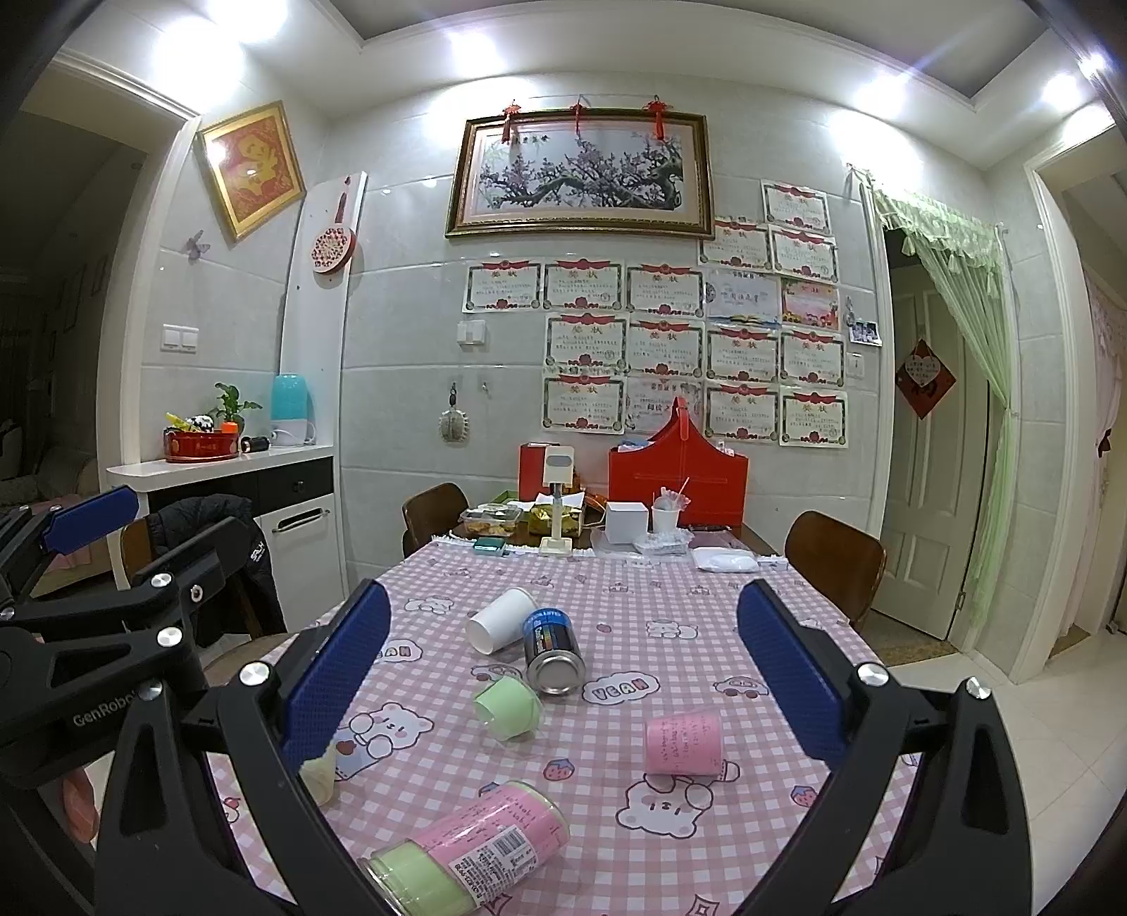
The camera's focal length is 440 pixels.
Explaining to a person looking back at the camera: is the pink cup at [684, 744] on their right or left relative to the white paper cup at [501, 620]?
left
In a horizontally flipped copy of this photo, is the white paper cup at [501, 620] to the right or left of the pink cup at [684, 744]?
right
